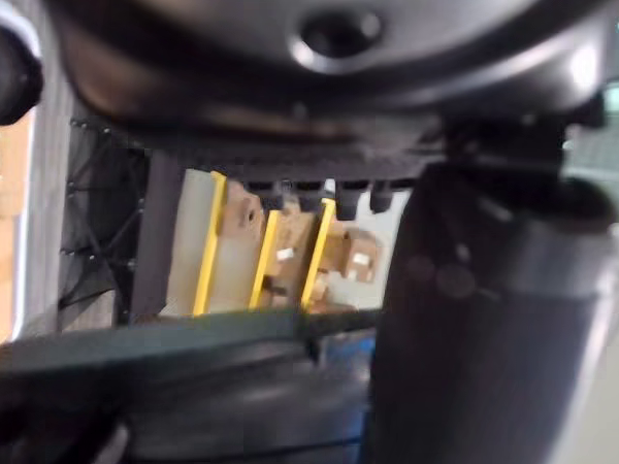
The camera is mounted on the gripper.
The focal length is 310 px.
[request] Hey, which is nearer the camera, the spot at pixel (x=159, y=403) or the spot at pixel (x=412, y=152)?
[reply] The spot at pixel (x=412, y=152), by the look of it.
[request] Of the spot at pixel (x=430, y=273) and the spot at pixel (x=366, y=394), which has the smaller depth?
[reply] The spot at pixel (x=430, y=273) is the nearer one.
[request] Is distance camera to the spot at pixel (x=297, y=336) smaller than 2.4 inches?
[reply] no
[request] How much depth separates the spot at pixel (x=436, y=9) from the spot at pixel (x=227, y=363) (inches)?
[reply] By about 1.4 inches.
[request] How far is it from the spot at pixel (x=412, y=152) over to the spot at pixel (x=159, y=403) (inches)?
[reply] Looks like 3.8 inches.
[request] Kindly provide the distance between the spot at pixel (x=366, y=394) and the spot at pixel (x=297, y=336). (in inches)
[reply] About 0.9 inches, straight-line.
